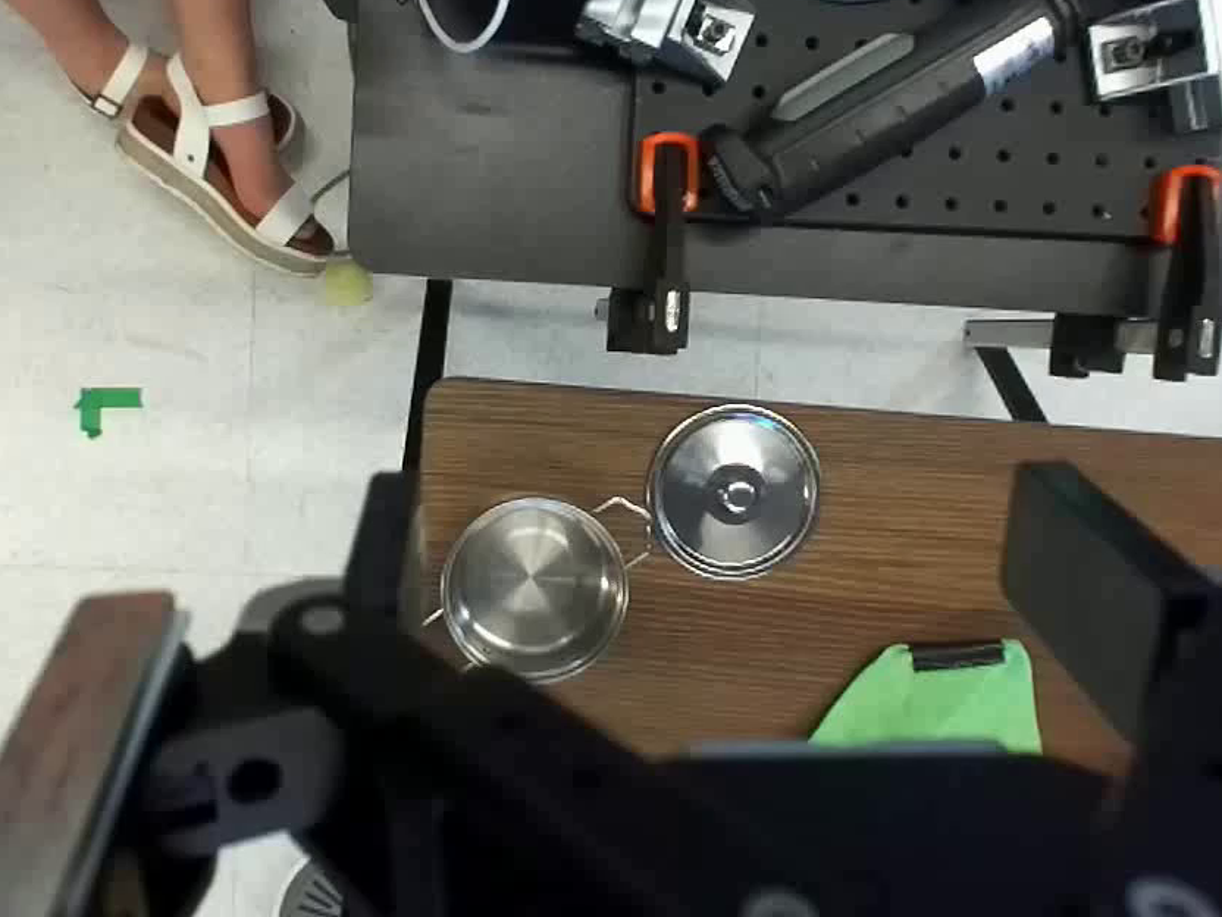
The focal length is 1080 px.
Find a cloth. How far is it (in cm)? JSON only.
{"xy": [945, 691], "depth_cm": 60.9}
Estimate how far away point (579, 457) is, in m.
0.60
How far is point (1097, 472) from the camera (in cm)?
61.3
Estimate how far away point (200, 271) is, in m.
1.31
